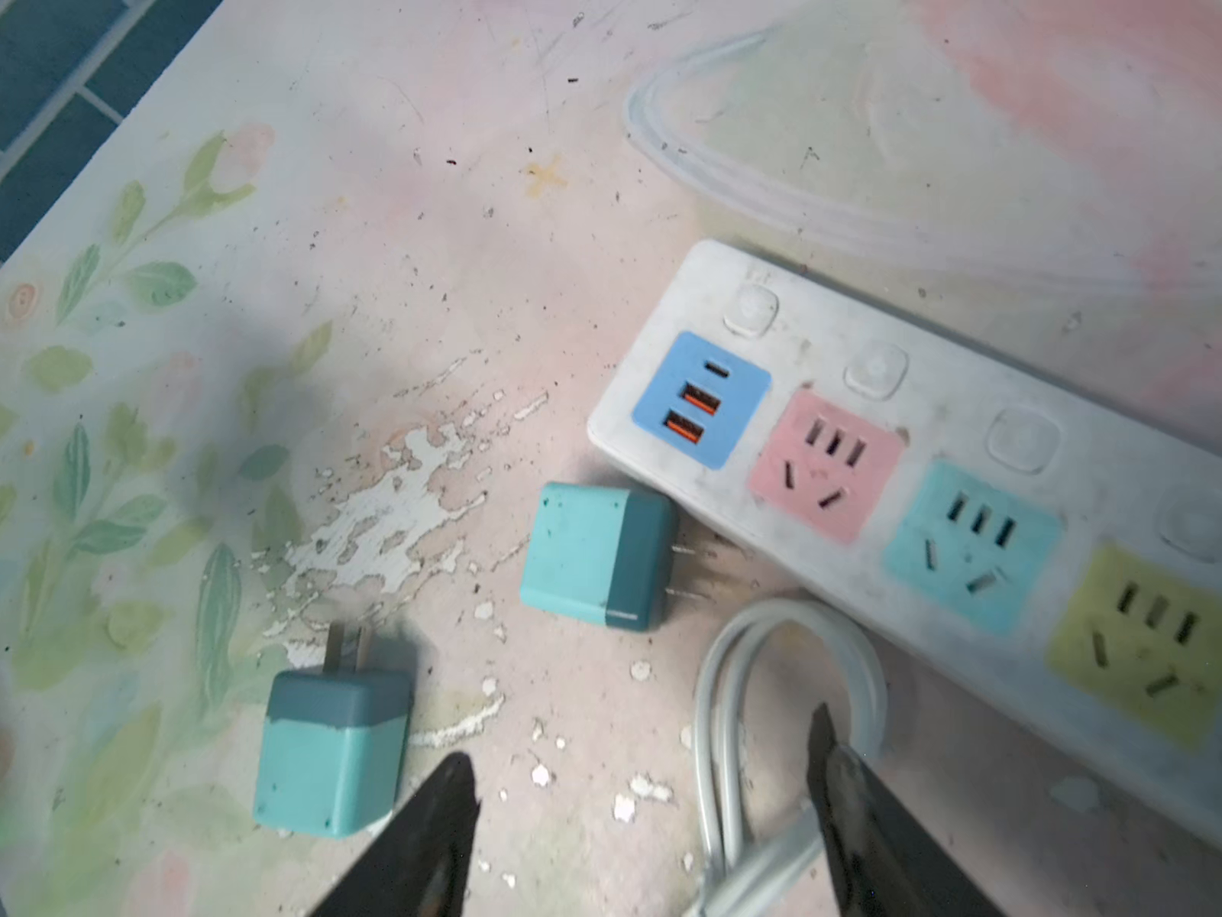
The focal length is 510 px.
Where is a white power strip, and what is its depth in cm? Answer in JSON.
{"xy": [951, 412], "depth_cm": 14.9}
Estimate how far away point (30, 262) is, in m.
0.32
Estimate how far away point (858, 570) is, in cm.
14.5
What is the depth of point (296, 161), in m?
0.28
